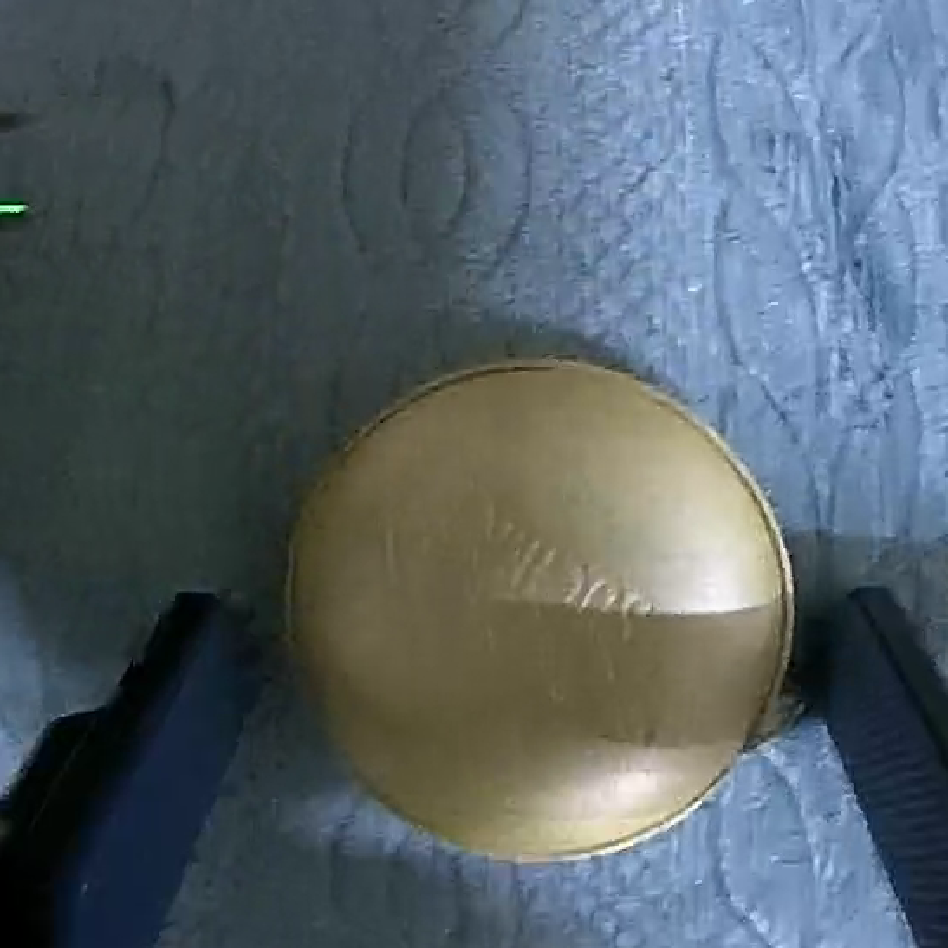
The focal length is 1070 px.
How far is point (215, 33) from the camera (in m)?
0.13
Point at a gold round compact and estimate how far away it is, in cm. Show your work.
Pixel: (536, 579)
Opposite edges: (328, 722), (759, 491)
Apparent size = √((759 − 328)² + (722 − 491)²) = 489 px
Physical size ≈ 5.1 cm
Depth = focal length × physical size ÷ apparent size = 1070 × 5.1 ÷ 489 = 11.2 cm
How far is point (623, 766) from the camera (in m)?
0.10
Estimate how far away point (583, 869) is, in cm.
11.0
